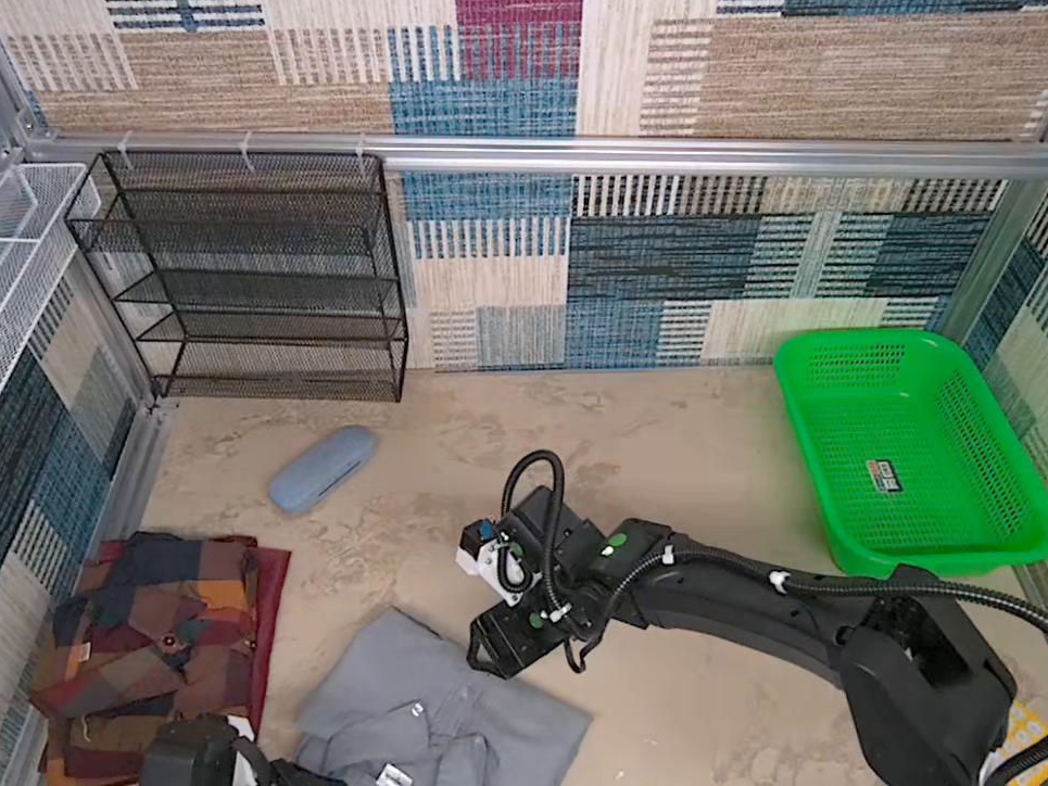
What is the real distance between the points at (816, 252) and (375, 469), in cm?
67.2
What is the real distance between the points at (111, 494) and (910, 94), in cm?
114.9
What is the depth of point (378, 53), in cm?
89.8
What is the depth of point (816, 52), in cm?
91.1
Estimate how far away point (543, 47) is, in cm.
89.9
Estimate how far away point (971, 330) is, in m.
1.189
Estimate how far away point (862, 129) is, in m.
0.983
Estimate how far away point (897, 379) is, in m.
1.190
